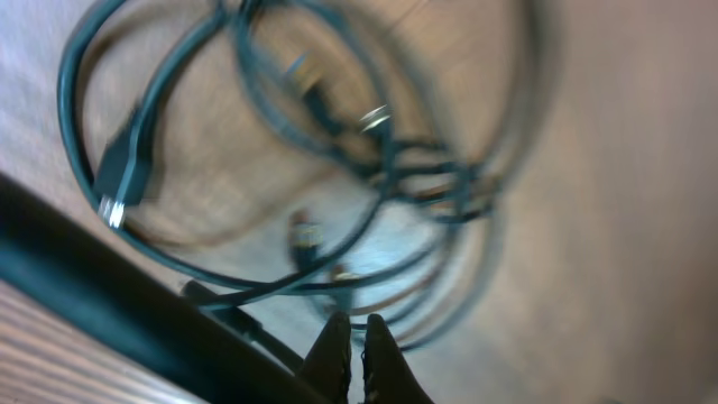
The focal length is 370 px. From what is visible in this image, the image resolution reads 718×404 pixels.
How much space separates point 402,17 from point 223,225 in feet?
0.448

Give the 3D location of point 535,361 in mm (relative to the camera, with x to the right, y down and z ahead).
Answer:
(177, 160, 364)

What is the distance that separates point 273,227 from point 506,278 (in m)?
0.197

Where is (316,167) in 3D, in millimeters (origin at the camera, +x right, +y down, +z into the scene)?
(-22, -19, 192)

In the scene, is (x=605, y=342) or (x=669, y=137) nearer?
(x=669, y=137)

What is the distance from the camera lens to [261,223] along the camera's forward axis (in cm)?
19.2

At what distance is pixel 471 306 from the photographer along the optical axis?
0.289 meters

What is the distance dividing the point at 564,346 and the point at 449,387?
0.146 metres

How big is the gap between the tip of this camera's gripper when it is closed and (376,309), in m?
0.158

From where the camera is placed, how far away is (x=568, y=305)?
346mm

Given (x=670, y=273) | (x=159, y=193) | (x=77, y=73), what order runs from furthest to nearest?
(x=670, y=273)
(x=159, y=193)
(x=77, y=73)

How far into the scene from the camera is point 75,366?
183mm

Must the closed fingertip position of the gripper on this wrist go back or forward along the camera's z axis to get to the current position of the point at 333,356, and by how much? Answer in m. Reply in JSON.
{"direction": "back", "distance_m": 0.026}

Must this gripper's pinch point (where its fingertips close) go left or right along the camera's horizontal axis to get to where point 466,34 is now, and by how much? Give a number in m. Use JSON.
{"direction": "right", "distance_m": 0.058}

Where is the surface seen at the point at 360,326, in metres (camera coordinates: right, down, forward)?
(0.001, 0.084, 0.248)

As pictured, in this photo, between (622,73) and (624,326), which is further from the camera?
(624,326)

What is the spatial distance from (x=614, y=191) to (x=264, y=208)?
288mm

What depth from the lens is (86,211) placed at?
158 mm

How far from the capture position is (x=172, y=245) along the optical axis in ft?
0.583

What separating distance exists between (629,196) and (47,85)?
401mm

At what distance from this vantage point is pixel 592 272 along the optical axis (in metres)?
0.340

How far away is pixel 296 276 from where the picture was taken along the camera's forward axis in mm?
213

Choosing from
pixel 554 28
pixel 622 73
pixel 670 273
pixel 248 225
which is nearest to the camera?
pixel 248 225

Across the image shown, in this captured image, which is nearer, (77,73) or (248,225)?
(77,73)

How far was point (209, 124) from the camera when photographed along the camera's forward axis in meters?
0.163

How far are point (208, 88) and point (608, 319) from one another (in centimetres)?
44.5

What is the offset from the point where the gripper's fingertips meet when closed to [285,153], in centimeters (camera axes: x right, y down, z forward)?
(-3.6, -5.9, 8.7)
